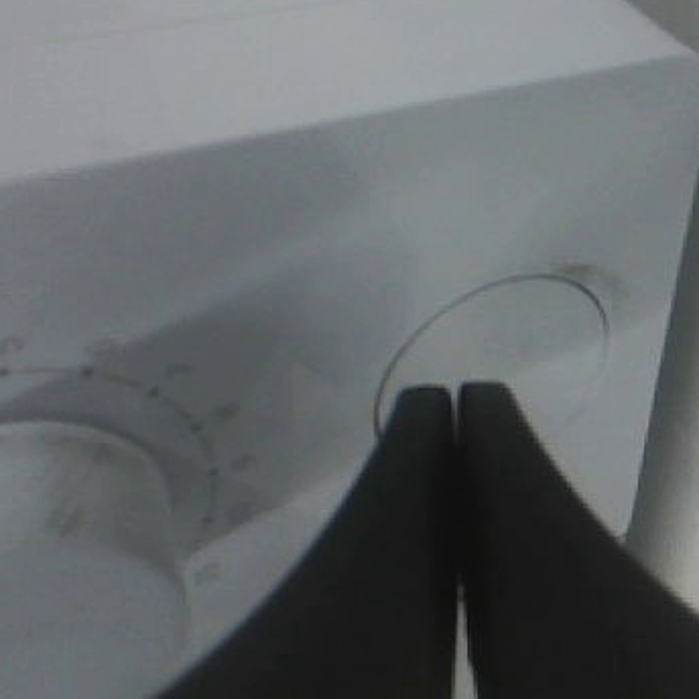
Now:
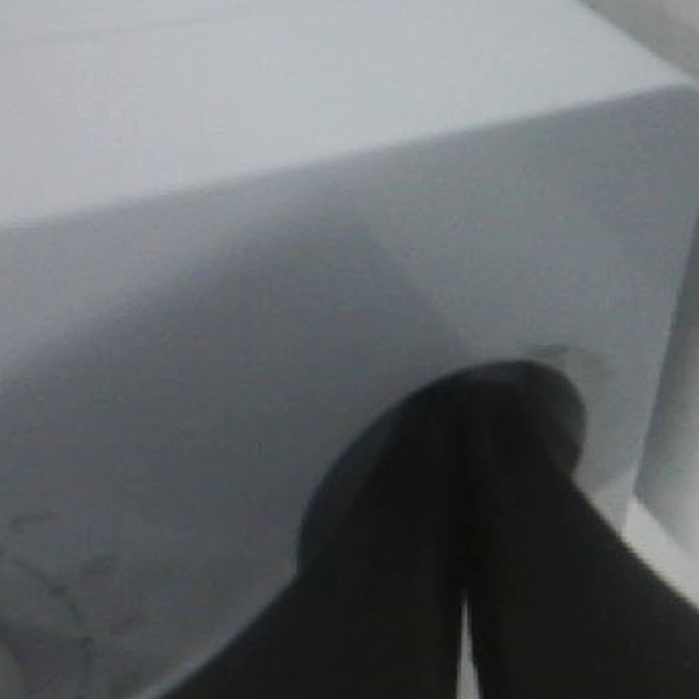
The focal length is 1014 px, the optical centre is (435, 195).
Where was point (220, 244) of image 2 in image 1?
[323, 167]
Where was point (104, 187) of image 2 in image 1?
[242, 121]
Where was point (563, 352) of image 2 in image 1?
[587, 271]
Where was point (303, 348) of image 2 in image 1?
[382, 251]
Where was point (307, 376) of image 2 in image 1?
[384, 274]
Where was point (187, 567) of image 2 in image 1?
[291, 420]
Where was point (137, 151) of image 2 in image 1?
[263, 96]
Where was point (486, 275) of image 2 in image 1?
[525, 202]
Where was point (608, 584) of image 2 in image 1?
on the gripper
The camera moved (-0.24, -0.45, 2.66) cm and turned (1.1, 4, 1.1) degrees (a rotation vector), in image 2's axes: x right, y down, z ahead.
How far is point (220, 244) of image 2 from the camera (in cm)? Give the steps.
Same point in image 1: (323, 167)
Lens distortion: small
Corrected for the turn = (323, 167) rotated by (-1.1, -4, -1.1) degrees = (250, 189)
Shift in y = 189 - 244 = -55 px
Pixels from centre = 189 - 195 = -6 px
Depth = (focal length * move down - pixels from centre * move ahead) / shift = (1014 * (-0.45) - (-6) * 2.66) / (-55) = (-456.3 - (-15.96)) / (-55) = -440.34 / (-55) = 8.0 cm
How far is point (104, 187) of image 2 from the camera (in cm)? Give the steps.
Same point in image 1: (242, 121)
Lens distortion: small
Corrected for the turn = (242, 121) rotated by (-1.1, -4, -1.1) degrees = (167, 144)
Shift in x = 167 - 104 = 63 px
Pixels from centre = 167 - 435 = -268 px
Depth = (focal length * move right - pixels from centre * move ahead) / shift = (1014 * (-0.24) - (-268) * 2.66) / 63 = (-243.36 - (-712.88)) / 63 = 469.52 / 63 = 7.5 cm
